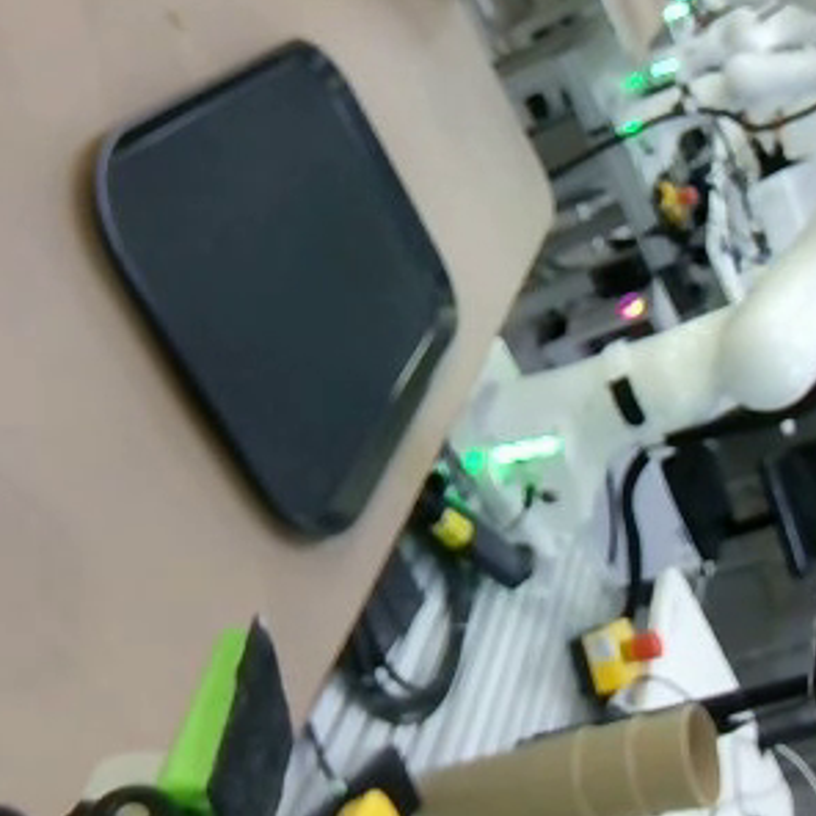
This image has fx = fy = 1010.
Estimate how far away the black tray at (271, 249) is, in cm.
64.3
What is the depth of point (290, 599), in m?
0.524
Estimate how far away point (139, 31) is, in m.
0.578
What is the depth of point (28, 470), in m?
0.399
